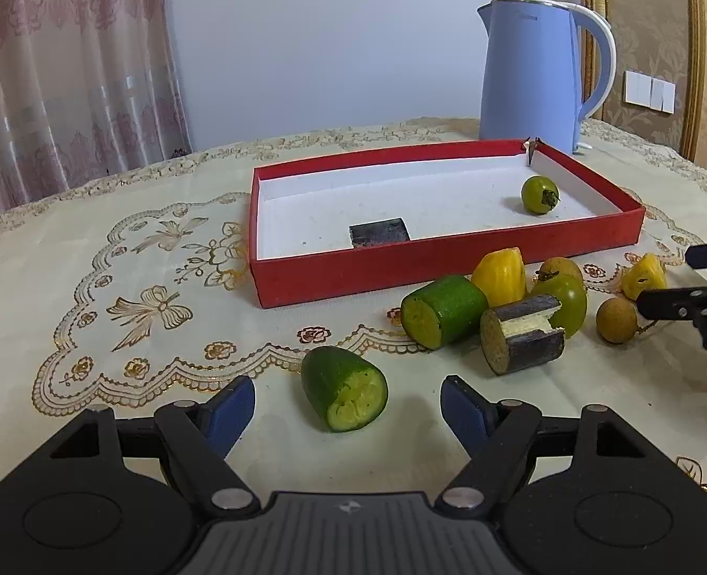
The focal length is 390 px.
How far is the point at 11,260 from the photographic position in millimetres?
337

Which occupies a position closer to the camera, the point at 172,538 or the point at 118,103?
the point at 172,538

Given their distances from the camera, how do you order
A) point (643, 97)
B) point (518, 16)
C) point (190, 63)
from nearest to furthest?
point (518, 16), point (643, 97), point (190, 63)

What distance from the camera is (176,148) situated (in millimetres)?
1235

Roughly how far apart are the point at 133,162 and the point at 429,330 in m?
1.20

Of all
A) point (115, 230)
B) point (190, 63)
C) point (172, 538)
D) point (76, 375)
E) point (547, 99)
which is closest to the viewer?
point (172, 538)

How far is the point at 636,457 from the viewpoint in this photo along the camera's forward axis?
0.214 ft

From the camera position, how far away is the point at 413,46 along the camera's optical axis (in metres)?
0.97

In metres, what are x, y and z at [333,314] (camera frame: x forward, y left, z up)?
(0.233, 0.012, -0.016)

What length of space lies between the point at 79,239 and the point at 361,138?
0.42 meters

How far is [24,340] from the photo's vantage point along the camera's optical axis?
0.727ft

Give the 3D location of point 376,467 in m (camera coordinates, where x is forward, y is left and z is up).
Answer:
(0.149, -0.010, -0.074)

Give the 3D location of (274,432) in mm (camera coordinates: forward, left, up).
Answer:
(167, 35, -65)

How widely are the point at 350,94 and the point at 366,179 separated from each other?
0.84 meters

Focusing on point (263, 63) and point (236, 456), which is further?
point (263, 63)

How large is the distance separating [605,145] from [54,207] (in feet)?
2.95

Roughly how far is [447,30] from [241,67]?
2.094 feet

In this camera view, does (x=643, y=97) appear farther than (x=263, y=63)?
No

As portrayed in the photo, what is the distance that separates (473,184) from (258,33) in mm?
1000

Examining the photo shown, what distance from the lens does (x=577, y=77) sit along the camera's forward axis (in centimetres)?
43.8

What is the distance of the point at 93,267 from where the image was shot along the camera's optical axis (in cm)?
30.6

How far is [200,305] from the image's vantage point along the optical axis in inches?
9.73

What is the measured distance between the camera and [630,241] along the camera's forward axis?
27.7 cm
